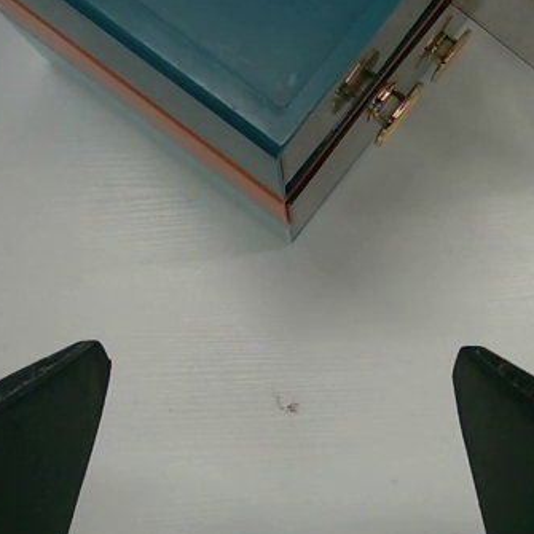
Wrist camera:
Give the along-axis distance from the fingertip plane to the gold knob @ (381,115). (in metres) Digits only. 0.193
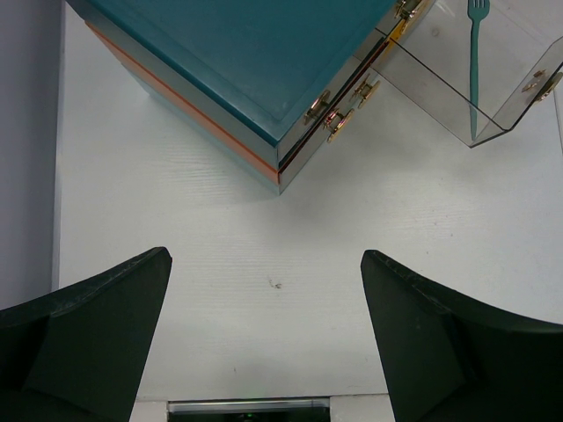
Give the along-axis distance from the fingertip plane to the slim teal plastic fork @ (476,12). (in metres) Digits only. 0.332
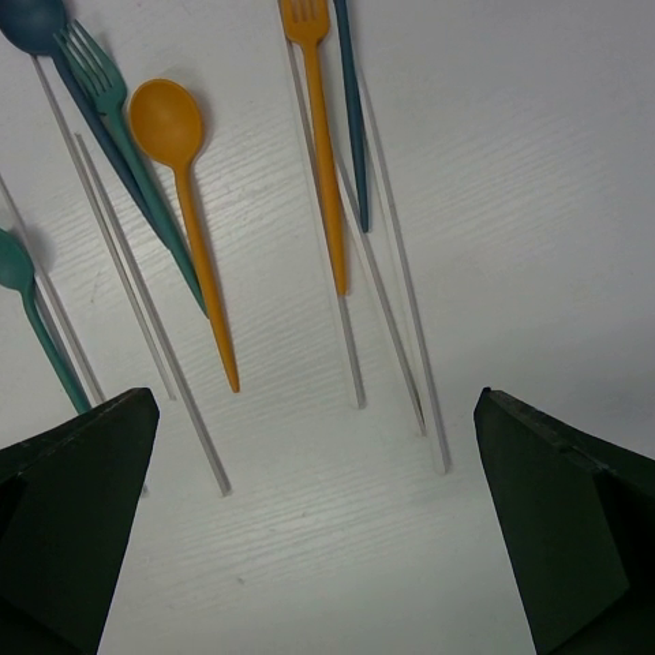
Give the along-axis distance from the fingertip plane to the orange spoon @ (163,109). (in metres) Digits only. 0.195
